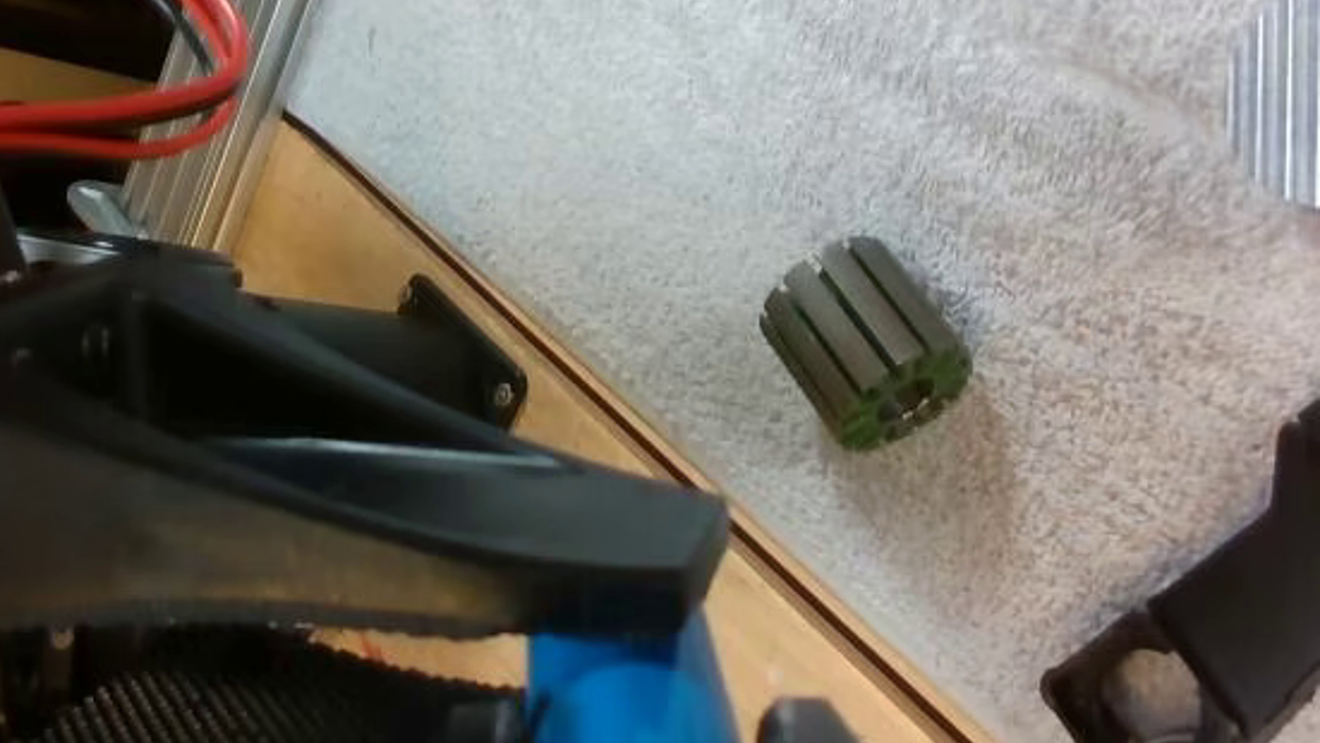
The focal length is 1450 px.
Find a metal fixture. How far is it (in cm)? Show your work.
Location: (870, 351)
Opposite edges: (807, 261), (922, 423)
Size in pixels = sqrt((922 - 807)**2 + (423 - 261)**2) = 199 px
Actual size ~ 5.3 cm
Distance from the camera = focal length * actual size / size in pixels = 1450 * 5.3 / 199 = 38.6 cm
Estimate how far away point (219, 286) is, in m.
0.17
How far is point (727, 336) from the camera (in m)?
0.44
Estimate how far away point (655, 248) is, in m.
0.47
